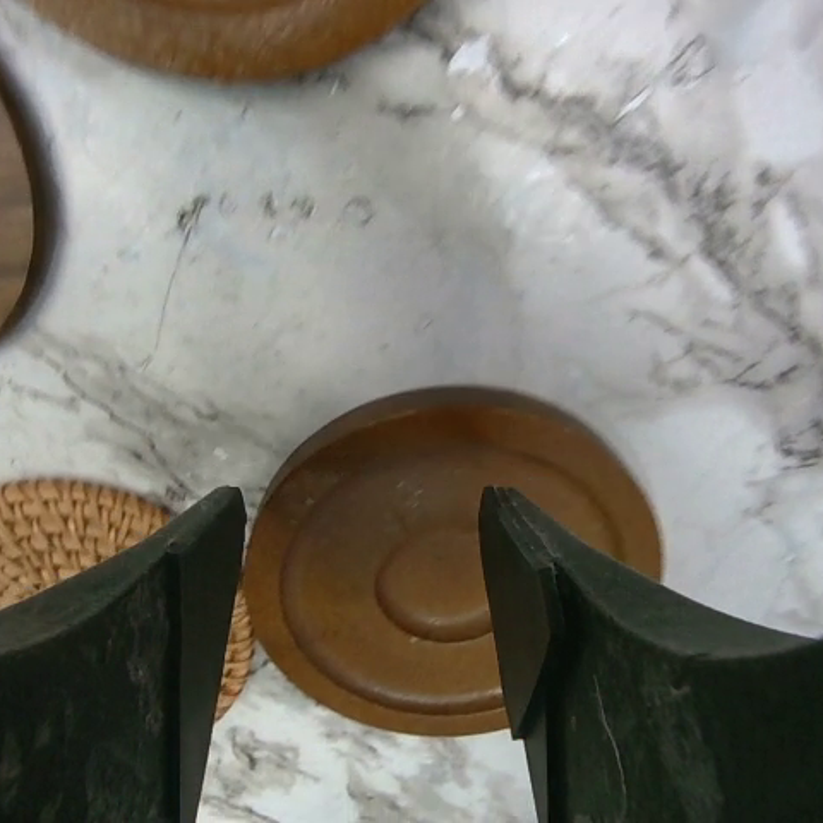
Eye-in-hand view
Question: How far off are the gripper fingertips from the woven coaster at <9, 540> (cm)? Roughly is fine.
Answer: 10 cm

